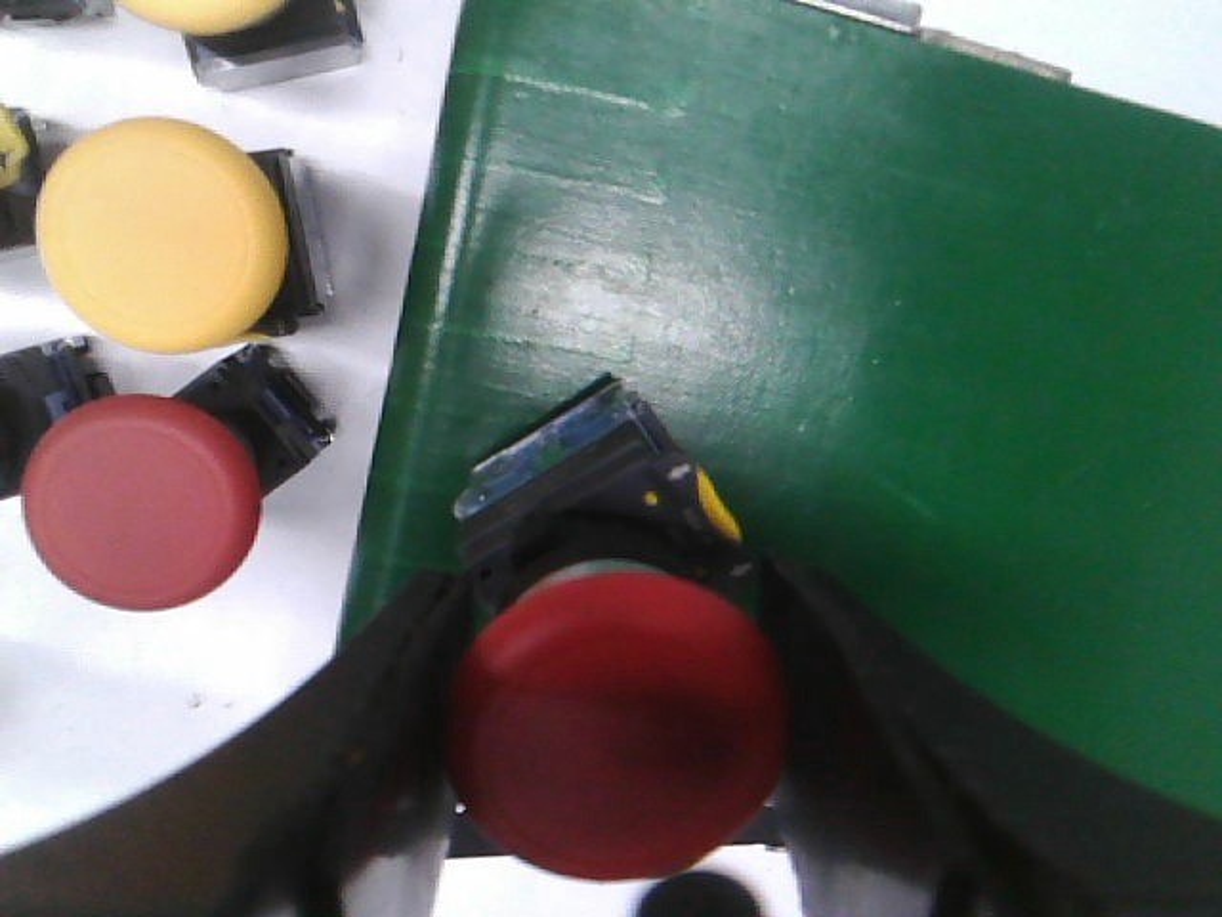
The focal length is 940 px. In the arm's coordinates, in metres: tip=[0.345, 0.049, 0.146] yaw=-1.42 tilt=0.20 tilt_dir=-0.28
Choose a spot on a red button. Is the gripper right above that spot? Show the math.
Red button: at (142, 495)
Where the gripper would land: (609, 687)
Gap right in the picture ~ -0.074 m
Gap up in the picture ~ 0.009 m
Picture right, in the arm's axes = (cos(yaw), sin(yaw)) = (cos(-1.42), sin(-1.42)) = (0.150, -0.989)
Picture up, in the arm's axes = (-sin(yaw), cos(yaw)) = (0.989, 0.150)
Move = gap right * picture right + gap up * picture up = -0.074 * (0.150, -0.989) + 0.009 * (0.989, 0.150) = (-0.002, 0.075) m
Target = tip + move = (0.345, 0.049) + (-0.002, 0.075) = (0.343, 0.124) m
Distance to move = sqrt((-0.002)**2 + 0.075**2) = 0.075 m
Lined up (within 0.02 m)? 0.075 >= 0.02, so no
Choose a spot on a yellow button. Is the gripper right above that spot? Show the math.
Yellow button: at (163, 230)
Where the gripper would land: (609, 687)
Gap right in the picture ~ -0.071 m
Gap up in the picture ~ 0.053 m
Picture right, in the arm's axes = (cos(yaw), sin(yaw)) = (cos(-1.42), sin(-1.42)) = (0.150, -0.989)
Picture up, in the arm's axes = (-sin(yaw), cos(yaw)) = (0.989, 0.150)
Move = gap right * picture right + gap up * picture up = -0.071 * (0.150, -0.989) + 0.053 * (0.989, 0.150) = (0.042, 0.078) m
Target = tip + move = (0.345, 0.049) + (0.042, 0.078) = (0.387, 0.127) m
Distance to move = sqrt(0.042**2 + 0.078**2) = 0.089 m
Lined up (within 0.02 m)? 0.089 >= 0.02, so no
